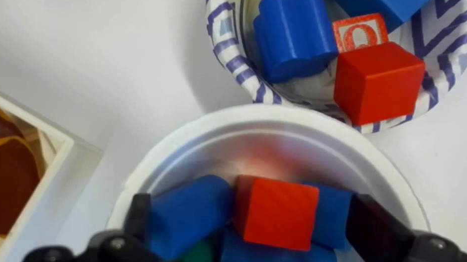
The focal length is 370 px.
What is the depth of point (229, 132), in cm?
17.9
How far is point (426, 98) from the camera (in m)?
0.198
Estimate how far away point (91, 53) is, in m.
0.237
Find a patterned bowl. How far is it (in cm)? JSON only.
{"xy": [438, 36], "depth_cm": 21.2}
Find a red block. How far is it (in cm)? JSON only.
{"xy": [277, 203], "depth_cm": 15.9}
